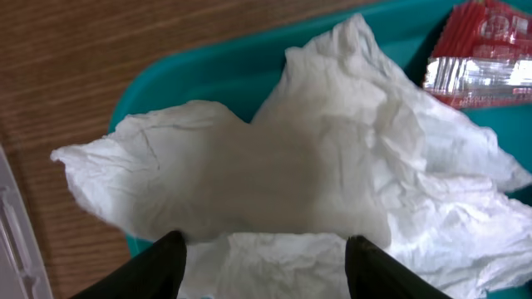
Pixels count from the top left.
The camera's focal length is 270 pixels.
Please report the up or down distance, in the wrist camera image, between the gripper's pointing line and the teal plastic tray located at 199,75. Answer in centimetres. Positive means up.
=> 4.9
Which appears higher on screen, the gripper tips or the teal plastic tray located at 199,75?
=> the teal plastic tray located at 199,75
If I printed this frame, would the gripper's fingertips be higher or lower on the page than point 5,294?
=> higher
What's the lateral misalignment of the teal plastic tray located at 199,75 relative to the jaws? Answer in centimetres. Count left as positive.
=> 2.9
